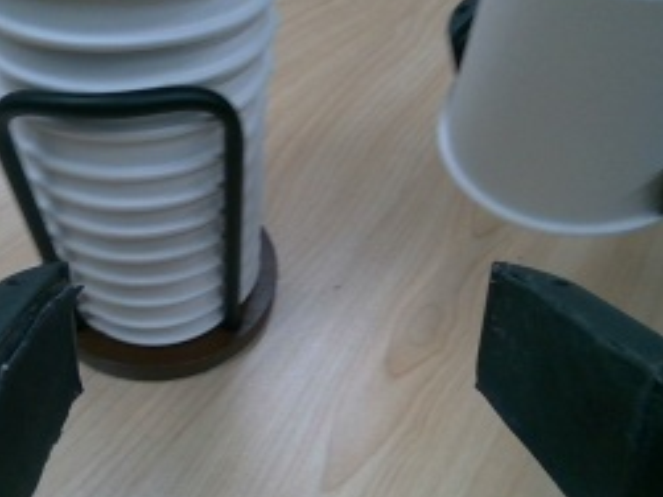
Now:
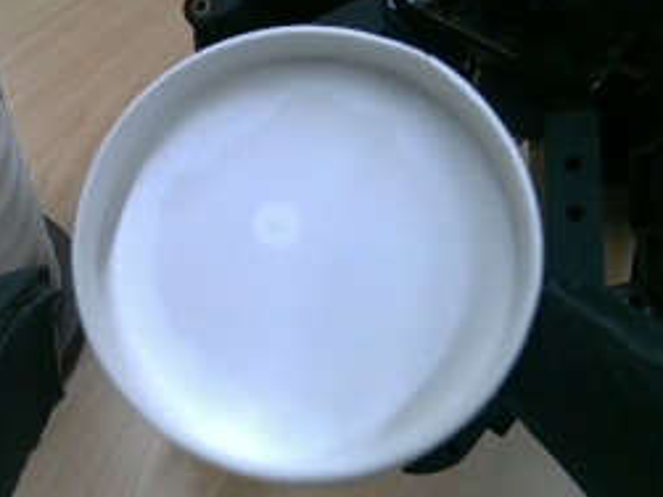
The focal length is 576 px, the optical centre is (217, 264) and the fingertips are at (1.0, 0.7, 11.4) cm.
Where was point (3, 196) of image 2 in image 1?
[253, 175]
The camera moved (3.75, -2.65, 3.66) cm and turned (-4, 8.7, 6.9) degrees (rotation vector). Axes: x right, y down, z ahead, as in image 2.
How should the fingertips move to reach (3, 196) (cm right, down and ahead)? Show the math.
In image 1: (253, 175)
Lens distortion: small
With the camera's turn undone = (253, 175) rotated by (4, -8.7, -6.9) degrees = (152, 134)
Parallax in x = 152 − 3 = 149 px
Pixels from centre = 152 − 217 = -65 px
Depth = (focal length × move right − pixels from centre × move ahead) / parallax = (576 × 3.75 − (-65) × 3.66) / 149 = (2160 − (-237.9)) / 149 = 2397.9 / 149 = 16.1 cm
Right of the camera = (x − centre x) × depth / focal length = (3 − 217) × 16.1 / 576 = -6.0 cm
Down from the camera = (y − centre y) × depth / focal length = (196 − 264) × 16.1 / 576 = -1.9 cm
From the fingertips = (right, down, depth) − fingertips = (-6.0, -1.9, 16.1) − (1.0, 0.7, 11.4) = (-7.0, -2.6, 4.7) cm
Between the fingers? no
